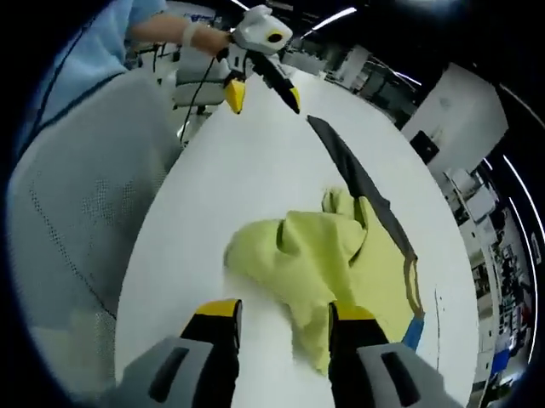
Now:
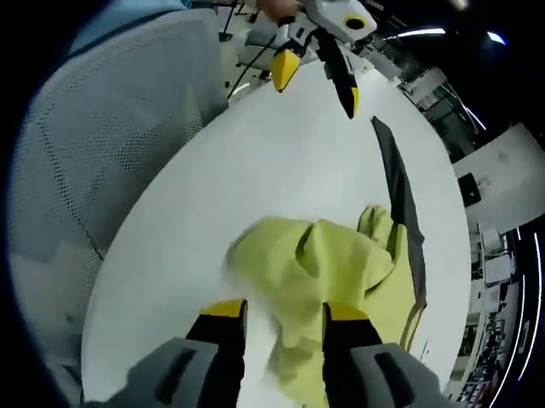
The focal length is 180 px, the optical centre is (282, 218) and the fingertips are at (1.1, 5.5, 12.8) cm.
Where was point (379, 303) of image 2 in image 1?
[368, 268]
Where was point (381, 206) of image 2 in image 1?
[336, 186]
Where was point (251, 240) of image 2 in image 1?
[239, 246]
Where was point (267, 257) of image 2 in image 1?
[256, 255]
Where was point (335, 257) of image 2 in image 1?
[311, 238]
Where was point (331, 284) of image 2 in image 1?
[315, 261]
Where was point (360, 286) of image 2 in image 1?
[341, 255]
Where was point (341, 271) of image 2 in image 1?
[320, 248]
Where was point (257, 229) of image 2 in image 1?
[240, 236]
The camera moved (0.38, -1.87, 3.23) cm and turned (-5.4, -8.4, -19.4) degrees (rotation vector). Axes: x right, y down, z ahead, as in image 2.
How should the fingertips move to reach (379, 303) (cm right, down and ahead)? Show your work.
Match in image 1: (368, 268)
Lens distortion: too large to triangulate
Depth ≈ 19.2 cm
Right of the camera ≈ 12.7 cm
Down from the camera ≈ 11.2 cm
Offset = (right, down, depth) - fingertips = (12.7, 11.2, 19.2) - (1.1, 5.5, 12.8) = (11.6, 5.7, 6.4) cm
Between the fingers? no
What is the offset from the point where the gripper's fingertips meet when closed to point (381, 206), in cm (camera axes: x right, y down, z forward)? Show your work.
Match in image 1: (336, 186)
Lens distortion: too large to triangulate
Depth ≈ 24.1 cm
Right of the camera ≈ 14.8 cm
Down from the camera ≈ -1.9 cm
Offset = (right, down, depth) - fingertips = (14.8, -1.9, 24.1) - (1.1, 5.5, 12.8) = (13.7, -7.4, 11.3) cm
Between the fingers? no
